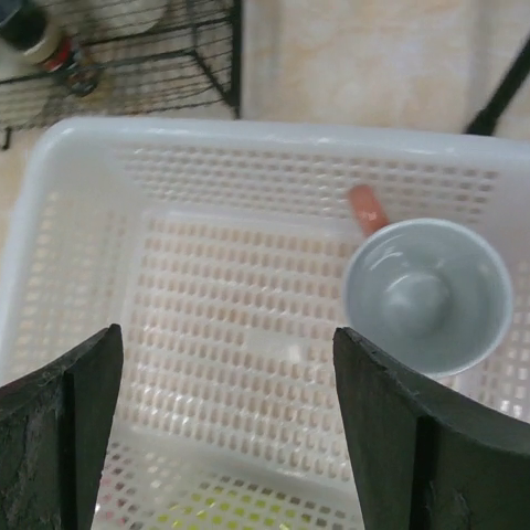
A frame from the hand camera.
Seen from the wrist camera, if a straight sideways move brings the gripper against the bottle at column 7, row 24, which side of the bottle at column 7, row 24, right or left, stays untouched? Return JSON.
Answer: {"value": "left"}
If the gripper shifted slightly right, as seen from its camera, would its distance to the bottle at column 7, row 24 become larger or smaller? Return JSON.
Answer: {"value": "larger"}
